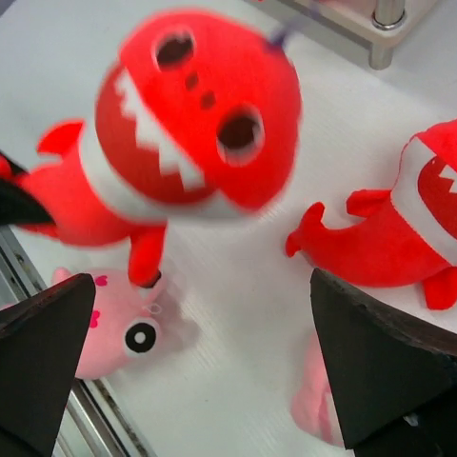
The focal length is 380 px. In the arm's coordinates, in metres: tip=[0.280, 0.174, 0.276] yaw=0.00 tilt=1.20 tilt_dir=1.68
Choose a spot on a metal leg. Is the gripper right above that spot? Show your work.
Metal leg: at (388, 16)
Going straight down, the gripper lands at: (279, 323)
Error right in the picture: about 0.127 m
Error up in the picture: about 0.263 m
Picture right, in the arm's axes = (cos(yaw), sin(yaw)) = (cos(0.00), sin(0.00)) = (1.000, 0.000)
Picture up, in the arm's axes = (-sin(yaw), cos(yaw)) = (0.000, 1.000)
Move = error right * picture right + error up * picture up = 0.127 * (1.000, 0.000) + 0.263 * (0.000, 1.000) = (0.127, 0.263) m
New position = tip + move = (0.280, 0.174) + (0.127, 0.263) = (0.407, 0.437) m
Distance to move = sqrt(0.127^2 + 0.263^2) = 0.292 m
Lined up (within 0.02 m)? 0.292 >= 0.02, so no
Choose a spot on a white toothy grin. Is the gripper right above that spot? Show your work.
White toothy grin: at (151, 137)
Going straight down, the gripper lands at: (279, 323)
Error right in the picture: about -0.025 m
Error up in the picture: about 0.068 m
Picture right, in the arm's axes = (cos(yaw), sin(yaw)) = (cos(0.00), sin(0.00)) = (1.000, 0.000)
Picture up, in the arm's axes = (-sin(yaw), cos(yaw)) = (0.000, 1.000)
Move = error right * picture right + error up * picture up = -0.025 * (1.000, 0.000) + 0.068 * (0.000, 1.000) = (-0.025, 0.068) m
New position = tip + move = (0.280, 0.174) + (-0.025, 0.068) = (0.255, 0.242) m
Distance to move = sqrt((-0.025)^2 + 0.068^2) = 0.072 m
Lined up (within 0.02 m)? 0.072 >= 0.02, so no
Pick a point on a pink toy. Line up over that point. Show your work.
Pink toy: at (312, 409)
Going straight down, the gripper lands at: (279, 323)
Error right in the picture: about 0.029 m
Error up in the picture: about -0.072 m
Picture right, in the arm's axes = (cos(yaw), sin(yaw)) = (cos(0.00), sin(0.00)) = (1.000, 0.000)
Picture up, in the arm's axes = (-sin(yaw), cos(yaw)) = (0.000, 1.000)
Move = error right * picture right + error up * picture up = 0.029 * (1.000, 0.000) + (-0.072) * (0.000, 1.000) = (0.029, -0.072) m
New position = tip + move = (0.280, 0.174) + (0.029, -0.072) = (0.309, 0.102) m
Distance to move = sqrt(0.029^2 + (-0.072)^2) = 0.078 m
Lined up before moving (within 0.02 m)? 0.078 >= 0.02, so no
